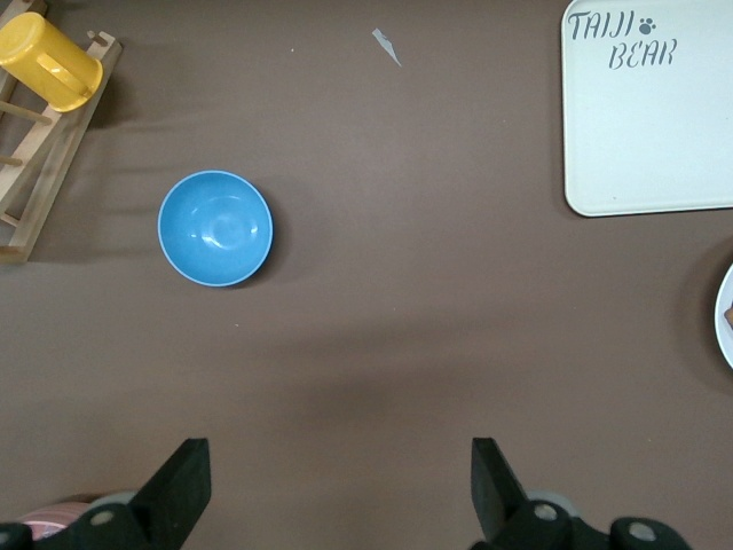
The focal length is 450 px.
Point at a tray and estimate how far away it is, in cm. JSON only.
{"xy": [647, 65], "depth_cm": 54.0}
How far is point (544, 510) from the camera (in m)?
0.103
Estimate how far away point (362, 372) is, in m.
0.578
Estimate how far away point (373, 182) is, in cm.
55.5
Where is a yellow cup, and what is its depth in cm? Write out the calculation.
Pixel: (39, 56)
Edge pixels: (28, 85), (66, 37)
Apparent size = √((66 - 28)² + (85 - 37)²) = 61 px
True size ≈ 6.4 cm
Depth = focal length · true size / apparent size = 450 · 6.4 / 61 = 47.2 cm
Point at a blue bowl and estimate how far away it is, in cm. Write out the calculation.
Pixel: (214, 220)
Edge pixels: (158, 228), (272, 228)
Apparent size = 272 - 158 = 114 px
True size ≈ 13.0 cm
Depth = focal length · true size / apparent size = 450 · 13.0 / 114 = 51.3 cm
